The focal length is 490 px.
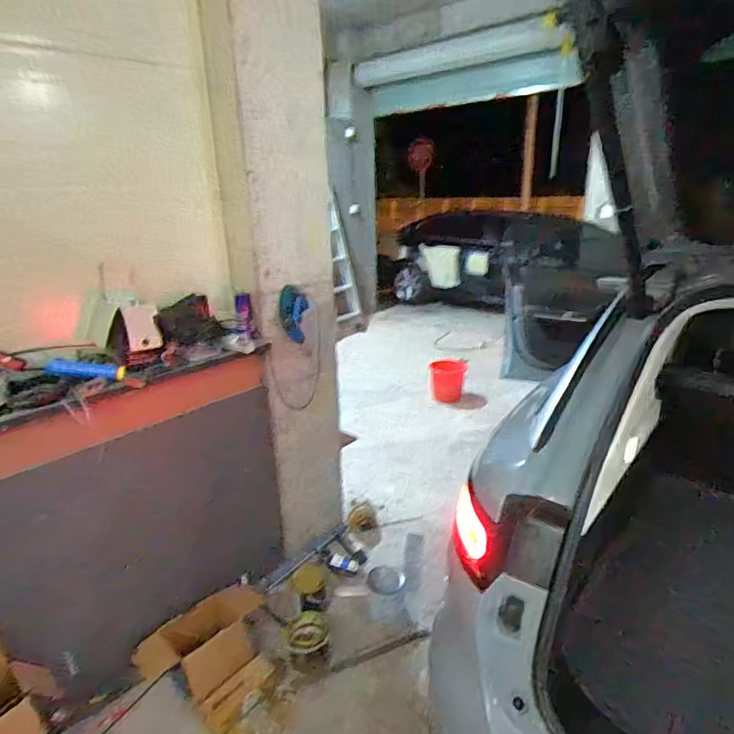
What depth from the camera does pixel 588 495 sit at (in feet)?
3.24

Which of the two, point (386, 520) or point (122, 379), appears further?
point (386, 520)

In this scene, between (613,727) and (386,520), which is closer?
(613,727)

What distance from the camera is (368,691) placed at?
1.78 metres

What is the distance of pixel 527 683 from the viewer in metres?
0.97

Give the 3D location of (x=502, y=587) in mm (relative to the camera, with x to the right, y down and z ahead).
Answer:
(280, 453, 1012)

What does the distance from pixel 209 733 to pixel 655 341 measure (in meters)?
1.85

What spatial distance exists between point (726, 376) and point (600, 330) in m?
0.37

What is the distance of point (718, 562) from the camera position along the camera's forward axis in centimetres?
111.0

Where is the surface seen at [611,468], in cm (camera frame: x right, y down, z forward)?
(52.3, 21.8, 105.3)

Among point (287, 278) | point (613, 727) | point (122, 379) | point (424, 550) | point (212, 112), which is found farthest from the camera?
point (424, 550)

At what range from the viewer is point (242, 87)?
1.78 metres

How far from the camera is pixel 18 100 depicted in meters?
1.26

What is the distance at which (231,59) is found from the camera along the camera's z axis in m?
1.74

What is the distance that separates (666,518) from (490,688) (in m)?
0.61

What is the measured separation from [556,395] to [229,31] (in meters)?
1.64

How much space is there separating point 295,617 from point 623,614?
4.290 feet

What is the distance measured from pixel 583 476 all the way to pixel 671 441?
0.44 meters

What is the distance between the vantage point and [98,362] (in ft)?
5.29

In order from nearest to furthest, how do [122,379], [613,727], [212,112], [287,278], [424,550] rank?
1. [613,727]
2. [122,379]
3. [212,112]
4. [287,278]
5. [424,550]

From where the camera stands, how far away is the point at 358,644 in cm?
198.8

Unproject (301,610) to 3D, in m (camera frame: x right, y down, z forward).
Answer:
(-0.272, 1.017, 2.050)

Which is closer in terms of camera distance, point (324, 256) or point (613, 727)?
point (613, 727)
